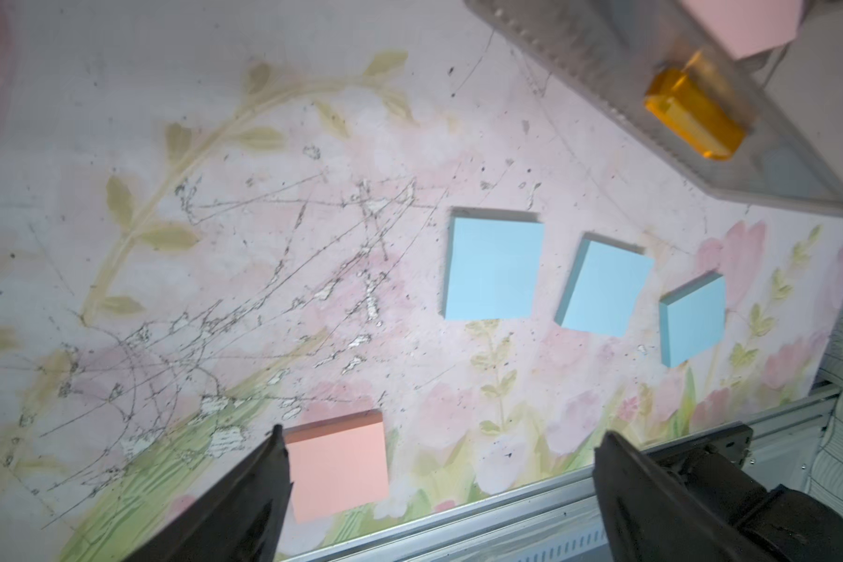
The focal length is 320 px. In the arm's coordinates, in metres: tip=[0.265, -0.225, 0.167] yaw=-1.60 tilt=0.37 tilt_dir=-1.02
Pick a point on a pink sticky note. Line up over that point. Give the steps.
Pink sticky note: at (335, 449)
Where the gripper would land: (380, 290)
Error right in the picture ≈ -0.043 m
Error up in the picture ≈ -0.118 m
Picture right, in the arm's axes = (cos(yaw), sin(yaw)) = (cos(-1.60), sin(-1.60)) = (-0.029, -1.000)
Picture up, in the arm's axes = (-sin(yaw), cos(yaw)) = (1.000, -0.029)
Move = error right × picture right + error up × picture up = -0.043 × (-0.029, -1.000) + (-0.118) × (1.000, -0.029) = (-0.117, 0.046) m
Goal = tip + move = (0.265, -0.225) + (-0.117, 0.046) = (0.148, -0.179) m
Distance to move = √((-0.117)² + 0.046²) = 0.126 m
Already lined up (within 0.02 m)? 0.126 ≥ 0.02, so no
